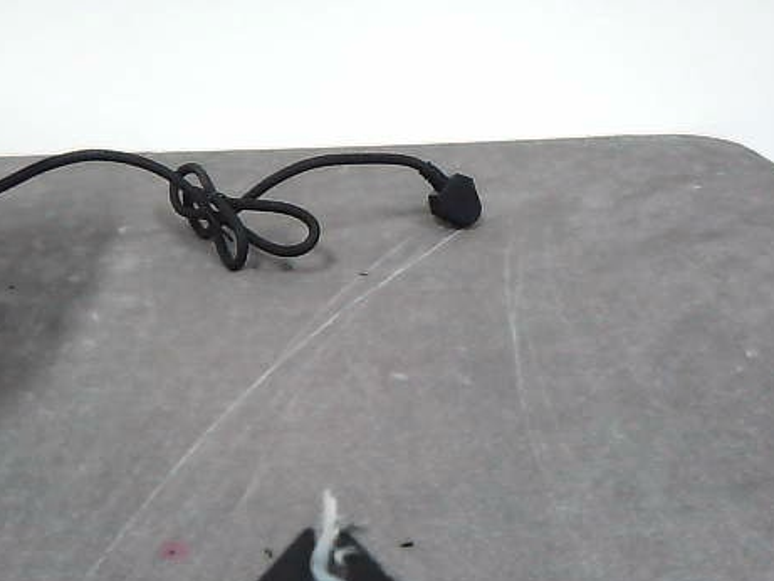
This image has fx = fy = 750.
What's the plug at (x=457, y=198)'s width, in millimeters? Approximately 32mm
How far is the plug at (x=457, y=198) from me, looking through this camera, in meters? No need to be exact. Approximately 0.54m
